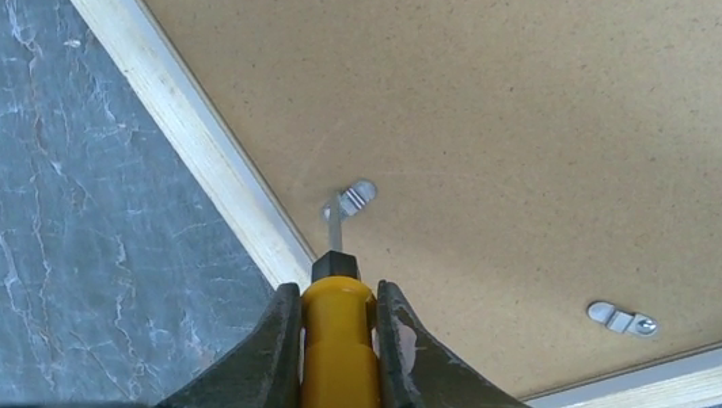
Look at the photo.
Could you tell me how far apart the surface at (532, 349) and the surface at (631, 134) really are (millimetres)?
86 millimeters.
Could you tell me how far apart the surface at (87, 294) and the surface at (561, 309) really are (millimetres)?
201 millimeters.
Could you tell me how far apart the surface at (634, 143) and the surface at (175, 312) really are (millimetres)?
190 millimeters.
